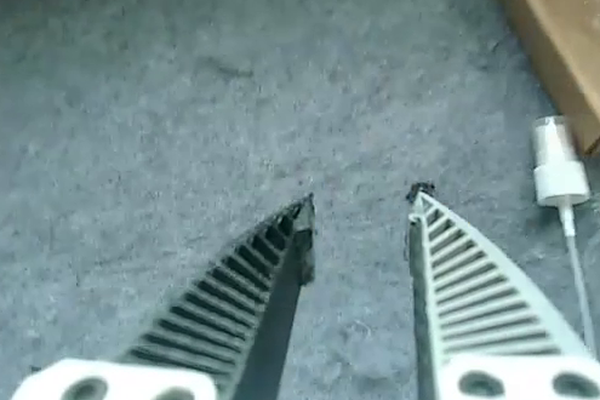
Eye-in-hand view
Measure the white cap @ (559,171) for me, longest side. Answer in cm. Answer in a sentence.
The longest measurement of the white cap @ (559,171) is around 4.4 centimeters.
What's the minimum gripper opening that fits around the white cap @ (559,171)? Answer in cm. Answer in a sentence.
The width across the white cap @ (559,171) works out to 1.9 centimeters.
